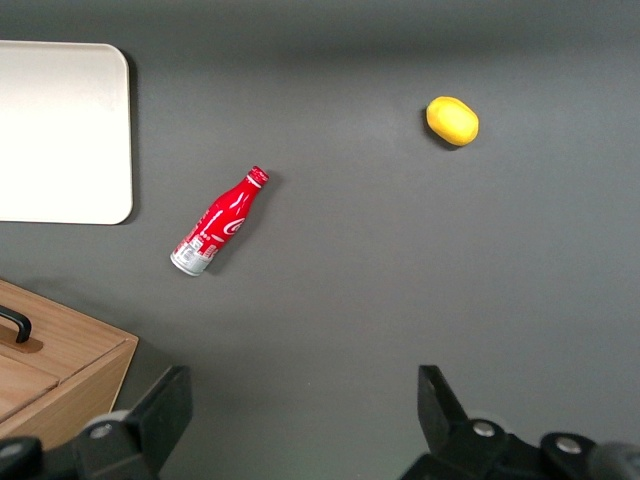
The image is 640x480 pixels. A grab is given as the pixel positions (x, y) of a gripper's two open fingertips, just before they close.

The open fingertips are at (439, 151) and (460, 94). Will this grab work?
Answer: Yes

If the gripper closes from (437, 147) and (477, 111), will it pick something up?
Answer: Yes

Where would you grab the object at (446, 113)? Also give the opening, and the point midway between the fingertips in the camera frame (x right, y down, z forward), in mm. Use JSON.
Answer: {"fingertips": [[433, 142], [466, 102]], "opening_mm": 75, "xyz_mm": [187, -177, 573]}

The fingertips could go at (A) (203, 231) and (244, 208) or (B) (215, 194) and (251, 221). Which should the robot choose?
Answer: B

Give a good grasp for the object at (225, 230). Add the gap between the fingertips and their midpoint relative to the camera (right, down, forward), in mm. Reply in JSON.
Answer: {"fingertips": [[205, 204], [242, 235]], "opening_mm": 72, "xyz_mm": [-152, -31, 584]}

